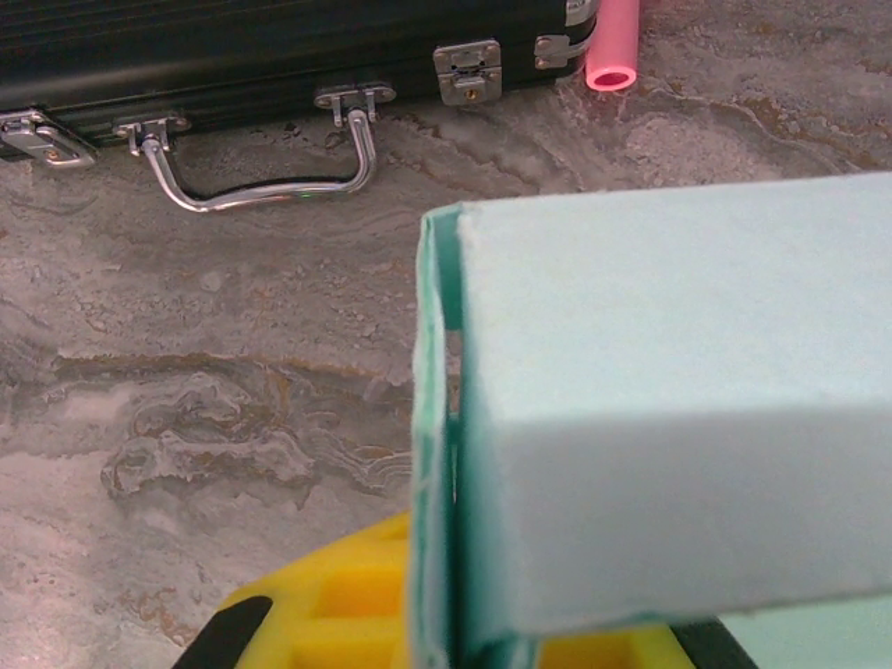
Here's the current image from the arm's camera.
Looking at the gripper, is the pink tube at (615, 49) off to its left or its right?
Relative to the gripper, the pink tube at (615, 49) is on the right.
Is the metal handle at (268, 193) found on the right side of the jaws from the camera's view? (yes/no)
No
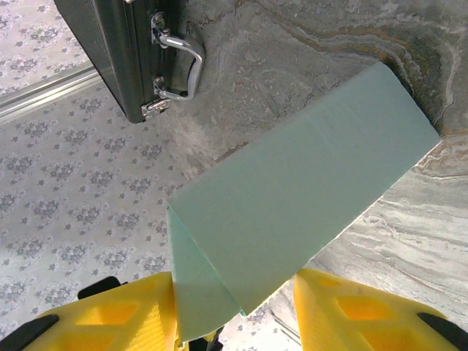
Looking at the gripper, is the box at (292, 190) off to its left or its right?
Relative to the gripper, the box at (292, 190) is on the right.
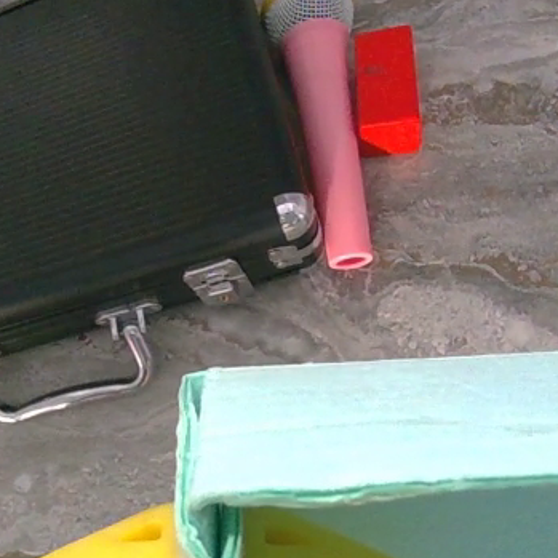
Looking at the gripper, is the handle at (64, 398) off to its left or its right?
Relative to the gripper, the handle at (64, 398) is on the left.
